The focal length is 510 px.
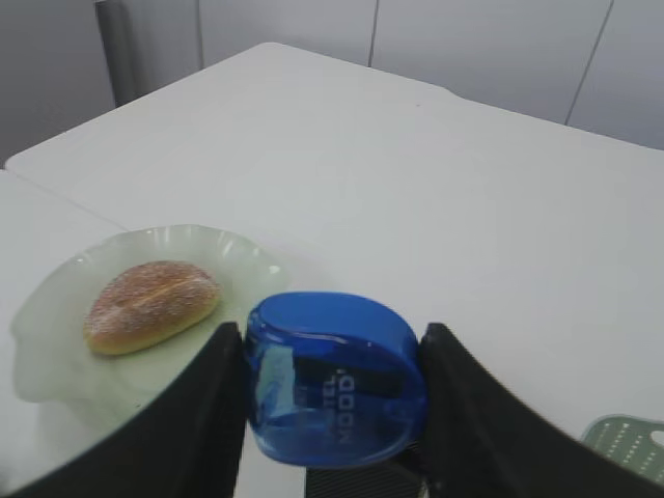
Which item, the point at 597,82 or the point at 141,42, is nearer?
the point at 597,82

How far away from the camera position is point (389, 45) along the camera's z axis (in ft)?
3.393

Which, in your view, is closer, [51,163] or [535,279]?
[535,279]

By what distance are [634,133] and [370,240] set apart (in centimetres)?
59.1

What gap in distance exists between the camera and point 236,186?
0.669 m

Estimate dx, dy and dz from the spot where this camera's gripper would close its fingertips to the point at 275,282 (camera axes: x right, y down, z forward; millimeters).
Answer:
(-54, 25, 356)

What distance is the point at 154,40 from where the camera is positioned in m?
1.394

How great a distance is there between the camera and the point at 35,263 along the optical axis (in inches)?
21.09

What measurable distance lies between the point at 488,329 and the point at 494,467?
0.454 meters

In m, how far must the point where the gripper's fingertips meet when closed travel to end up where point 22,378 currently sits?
0.346

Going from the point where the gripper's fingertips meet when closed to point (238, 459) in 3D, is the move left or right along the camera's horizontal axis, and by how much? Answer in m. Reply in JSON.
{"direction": "left", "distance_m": 0.018}

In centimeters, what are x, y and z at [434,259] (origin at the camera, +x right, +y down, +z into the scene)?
(11.3, 3.5, 57.1)

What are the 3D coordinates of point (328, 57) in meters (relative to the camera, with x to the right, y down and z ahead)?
(-0.011, -0.352, 1.049)

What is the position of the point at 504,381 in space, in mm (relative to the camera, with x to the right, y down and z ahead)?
(150, 133, 449)

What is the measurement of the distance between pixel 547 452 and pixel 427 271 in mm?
495

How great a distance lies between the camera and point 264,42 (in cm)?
117.3

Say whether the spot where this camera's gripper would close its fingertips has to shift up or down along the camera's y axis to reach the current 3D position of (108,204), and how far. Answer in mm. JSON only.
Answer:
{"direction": "up", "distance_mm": 55}

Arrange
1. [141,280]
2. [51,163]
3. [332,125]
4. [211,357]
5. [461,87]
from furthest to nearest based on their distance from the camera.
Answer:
[461,87]
[332,125]
[51,163]
[141,280]
[211,357]

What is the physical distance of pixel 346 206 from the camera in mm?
644

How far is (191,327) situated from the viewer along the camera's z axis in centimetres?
47.7

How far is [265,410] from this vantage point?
0.355 ft

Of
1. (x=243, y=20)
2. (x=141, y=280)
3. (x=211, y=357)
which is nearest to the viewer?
(x=211, y=357)

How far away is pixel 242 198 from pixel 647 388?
473 mm

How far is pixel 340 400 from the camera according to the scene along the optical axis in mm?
105

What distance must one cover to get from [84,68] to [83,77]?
22 mm

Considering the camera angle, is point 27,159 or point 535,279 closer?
point 535,279

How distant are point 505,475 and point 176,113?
2.747 ft
